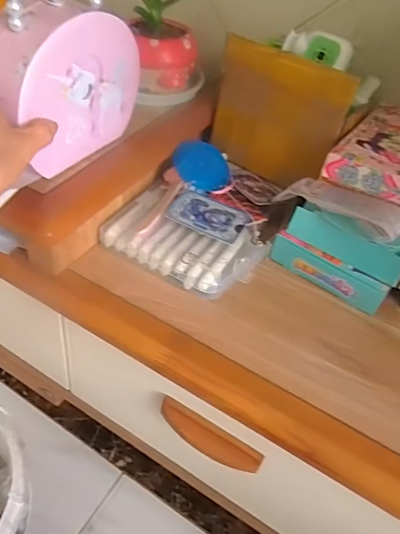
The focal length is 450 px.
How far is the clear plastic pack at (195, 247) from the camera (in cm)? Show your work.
Edge pixels: (123, 208), (251, 273)
Actual size ~ 17.2 cm
Apparent size = sqrt((251 - 123)**2 + (273 - 208)**2) = 144 px
Distance from the camera = focal length * actual size / apparent size = 450 * 17.2 / 144 = 53.8 cm
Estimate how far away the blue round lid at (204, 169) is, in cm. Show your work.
Edge pixels: (172, 165), (228, 165)
Actual size ~ 7.3 cm
Apparent size = 228 - 172 = 56 px
Distance from the camera = focal length * actual size / apparent size = 450 * 7.3 / 56 = 58.7 cm
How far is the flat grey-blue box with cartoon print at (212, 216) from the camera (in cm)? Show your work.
Edge pixels: (173, 200), (242, 231)
Actual size ~ 9.0 cm
Apparent size = sqrt((242 - 173)**2 + (231 - 200)**2) = 76 px
Distance from the camera = focal length * actual size / apparent size = 450 * 9.0 / 76 = 53.3 cm
